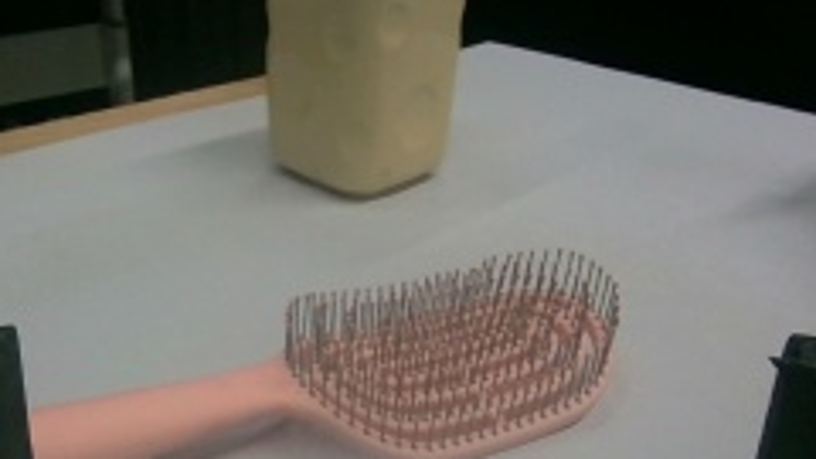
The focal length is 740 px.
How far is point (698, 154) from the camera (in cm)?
47.6
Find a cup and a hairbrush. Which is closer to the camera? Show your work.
Cup: pixel (365, 66), depth ≈ 35.1 cm
Hairbrush: pixel (419, 372), depth ≈ 24.6 cm
Compare the depths: 24.6 < 35.1
Closer to the camera: hairbrush
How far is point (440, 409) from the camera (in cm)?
23.5
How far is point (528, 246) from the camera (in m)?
0.36
